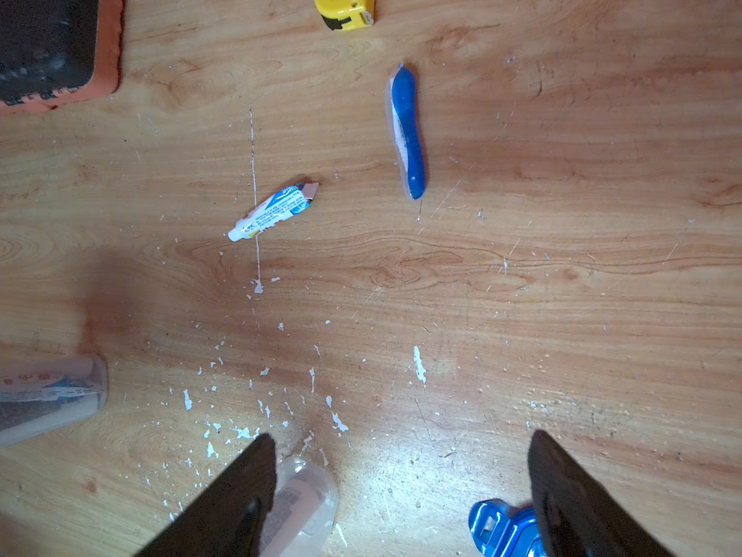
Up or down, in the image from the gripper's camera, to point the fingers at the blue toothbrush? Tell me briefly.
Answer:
Direction: up.
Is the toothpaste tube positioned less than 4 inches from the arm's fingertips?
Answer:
No
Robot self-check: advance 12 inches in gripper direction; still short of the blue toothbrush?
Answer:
No
